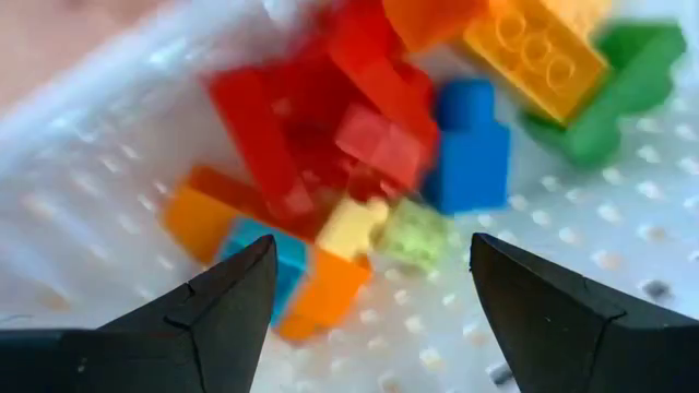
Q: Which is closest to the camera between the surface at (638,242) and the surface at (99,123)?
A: That would be the surface at (638,242).
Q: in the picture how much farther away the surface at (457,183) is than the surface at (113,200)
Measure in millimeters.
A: Depth difference is 27mm.
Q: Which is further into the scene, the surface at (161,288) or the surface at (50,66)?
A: The surface at (50,66) is the more distant one.
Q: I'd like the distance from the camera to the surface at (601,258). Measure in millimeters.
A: 142mm.
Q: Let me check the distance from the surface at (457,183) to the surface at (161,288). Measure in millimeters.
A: That's roughly 127mm.
